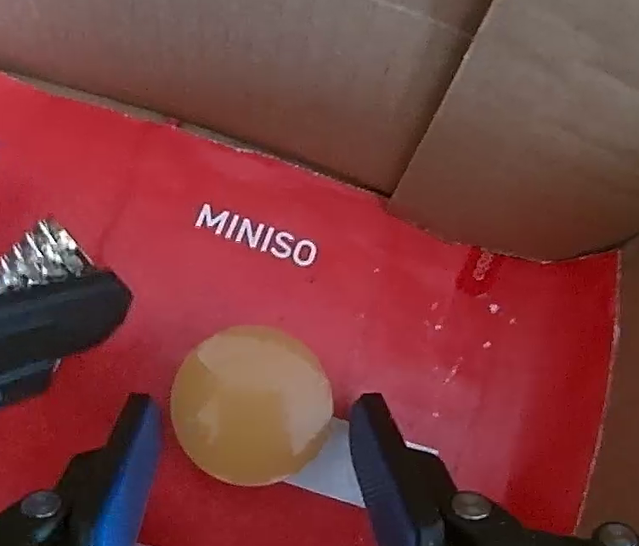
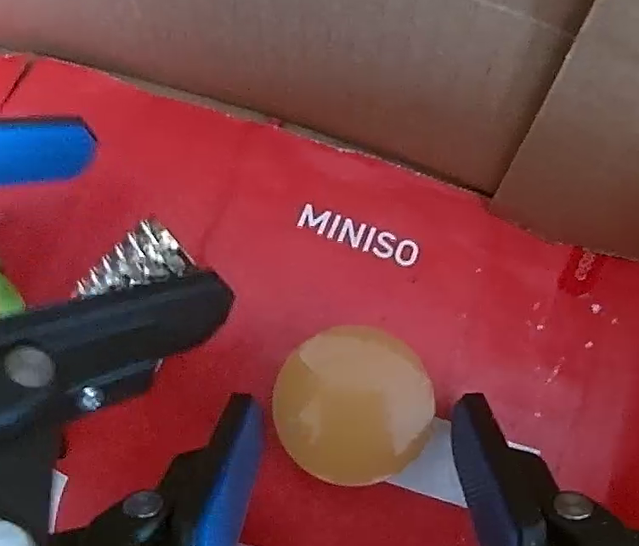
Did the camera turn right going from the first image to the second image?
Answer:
no
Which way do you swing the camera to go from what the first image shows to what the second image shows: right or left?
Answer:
left
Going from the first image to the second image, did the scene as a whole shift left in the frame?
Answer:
no
